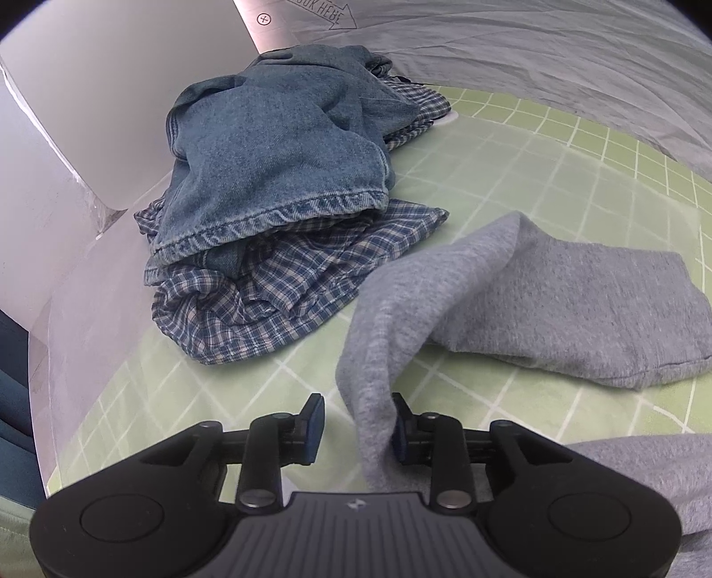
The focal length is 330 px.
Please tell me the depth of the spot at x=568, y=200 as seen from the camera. 0.212 metres.
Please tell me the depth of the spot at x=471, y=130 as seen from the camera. 0.289 metres.
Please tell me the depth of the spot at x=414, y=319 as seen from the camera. 0.112 metres.
